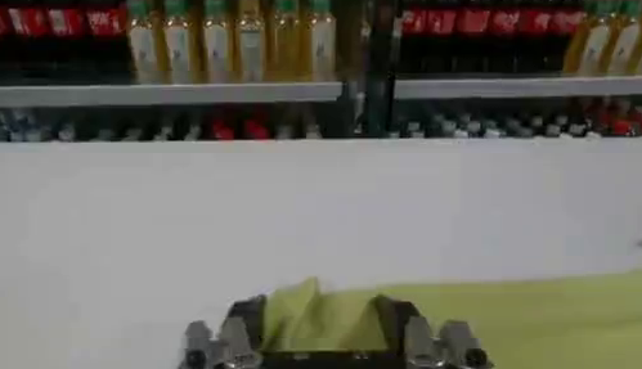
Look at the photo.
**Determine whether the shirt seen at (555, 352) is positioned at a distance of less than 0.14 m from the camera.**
no

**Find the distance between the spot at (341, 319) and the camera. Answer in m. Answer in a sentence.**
It's 0.201 m away.

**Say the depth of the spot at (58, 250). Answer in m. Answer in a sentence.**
It's roughly 0.236 m from the lens.

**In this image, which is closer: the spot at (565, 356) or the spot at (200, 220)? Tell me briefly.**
Going with the spot at (565, 356).

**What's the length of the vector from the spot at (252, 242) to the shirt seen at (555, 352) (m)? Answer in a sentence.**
I'd say 0.164 m.

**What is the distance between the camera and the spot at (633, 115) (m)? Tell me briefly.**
1.062 m, roughly.

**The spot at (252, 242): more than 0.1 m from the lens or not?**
yes

